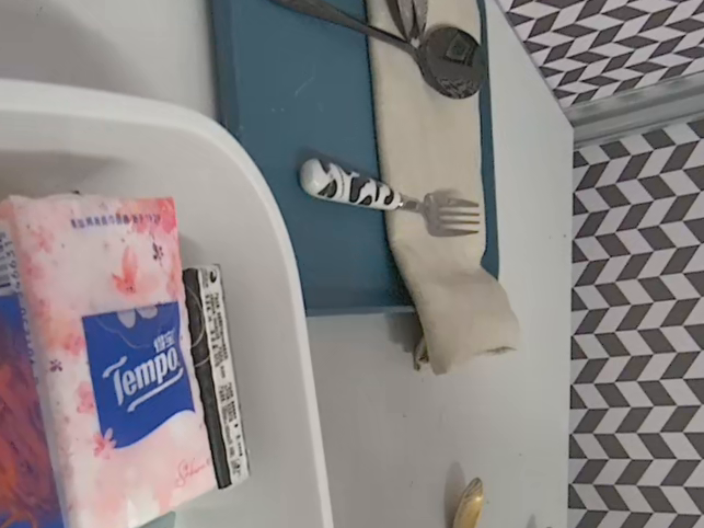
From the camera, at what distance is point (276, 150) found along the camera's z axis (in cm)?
34.5

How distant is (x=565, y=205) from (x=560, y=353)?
13.5 cm

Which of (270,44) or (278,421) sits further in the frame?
(270,44)

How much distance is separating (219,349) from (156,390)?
45 millimetres

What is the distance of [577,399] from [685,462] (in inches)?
4.20

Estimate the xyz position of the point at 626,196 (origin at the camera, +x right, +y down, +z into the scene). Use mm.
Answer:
(258, -54, 867)

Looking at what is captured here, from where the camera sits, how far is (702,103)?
0.85 meters

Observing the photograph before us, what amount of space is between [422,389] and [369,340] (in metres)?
0.07

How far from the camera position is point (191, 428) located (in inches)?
7.33

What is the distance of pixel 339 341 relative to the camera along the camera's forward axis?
15.37 inches

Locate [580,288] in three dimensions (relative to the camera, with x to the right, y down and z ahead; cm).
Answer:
(22.1, 3.2, 86.2)

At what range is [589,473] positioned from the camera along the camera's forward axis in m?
0.82

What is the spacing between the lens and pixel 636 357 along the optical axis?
2.718 ft

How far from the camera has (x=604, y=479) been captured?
0.81m

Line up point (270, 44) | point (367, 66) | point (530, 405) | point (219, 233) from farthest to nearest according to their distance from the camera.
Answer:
point (530, 405) > point (367, 66) > point (270, 44) > point (219, 233)

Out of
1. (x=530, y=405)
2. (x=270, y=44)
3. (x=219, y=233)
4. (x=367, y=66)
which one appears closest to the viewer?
(x=219, y=233)

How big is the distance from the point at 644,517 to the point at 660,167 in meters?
0.32

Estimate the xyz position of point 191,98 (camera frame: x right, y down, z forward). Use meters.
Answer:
(-0.065, -0.061, 0.303)

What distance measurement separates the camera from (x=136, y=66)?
27.3 centimetres

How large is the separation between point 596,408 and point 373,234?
0.49 metres

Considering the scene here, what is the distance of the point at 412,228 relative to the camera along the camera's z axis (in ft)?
1.46

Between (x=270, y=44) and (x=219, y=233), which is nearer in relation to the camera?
(x=219, y=233)

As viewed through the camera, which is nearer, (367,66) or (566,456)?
(367,66)
